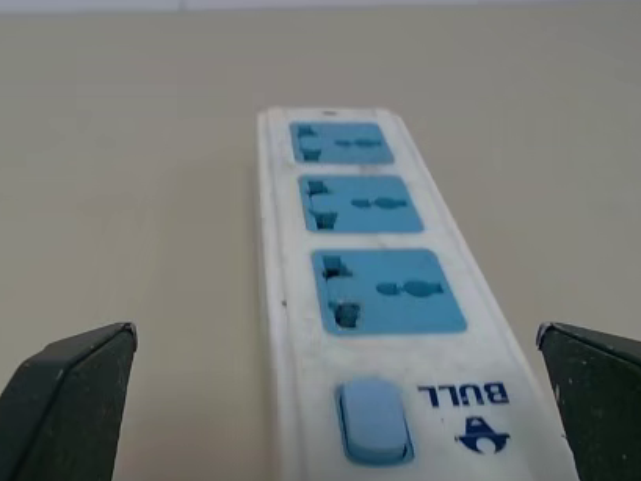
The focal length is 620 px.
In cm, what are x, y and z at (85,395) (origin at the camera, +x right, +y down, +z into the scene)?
(-3.0, 2.0, 7.5)

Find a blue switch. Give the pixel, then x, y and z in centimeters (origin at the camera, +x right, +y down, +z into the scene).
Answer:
(373,420), at (1.0, 3.3, 11.1)

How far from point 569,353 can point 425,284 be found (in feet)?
0.189

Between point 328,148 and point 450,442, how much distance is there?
12.0 cm

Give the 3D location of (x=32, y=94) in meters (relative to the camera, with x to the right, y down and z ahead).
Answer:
(-0.151, -0.076, 0.319)

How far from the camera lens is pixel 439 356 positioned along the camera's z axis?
13.0 centimetres

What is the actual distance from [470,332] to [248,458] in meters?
0.061

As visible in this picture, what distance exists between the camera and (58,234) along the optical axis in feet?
0.725

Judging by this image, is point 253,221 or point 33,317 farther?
point 253,221

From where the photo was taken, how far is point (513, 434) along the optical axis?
0.114 m

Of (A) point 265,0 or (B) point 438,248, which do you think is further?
(A) point 265,0

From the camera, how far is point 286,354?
128 mm

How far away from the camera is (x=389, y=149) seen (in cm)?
21.2

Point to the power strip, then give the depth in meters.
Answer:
(380, 356), 0.129 meters

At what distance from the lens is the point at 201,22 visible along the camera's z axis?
1.417 feet

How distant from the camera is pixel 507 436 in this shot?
114mm

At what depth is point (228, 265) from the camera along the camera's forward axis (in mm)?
213

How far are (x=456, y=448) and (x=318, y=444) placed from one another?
25 millimetres

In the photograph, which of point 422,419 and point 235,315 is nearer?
point 422,419
